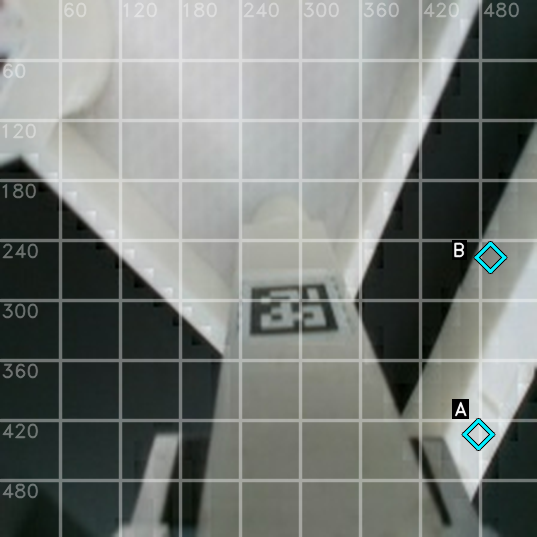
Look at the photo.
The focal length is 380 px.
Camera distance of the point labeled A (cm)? 15.1 cm.
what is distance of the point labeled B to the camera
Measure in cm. 16.0 cm.
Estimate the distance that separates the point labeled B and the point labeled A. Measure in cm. 4.2 cm.
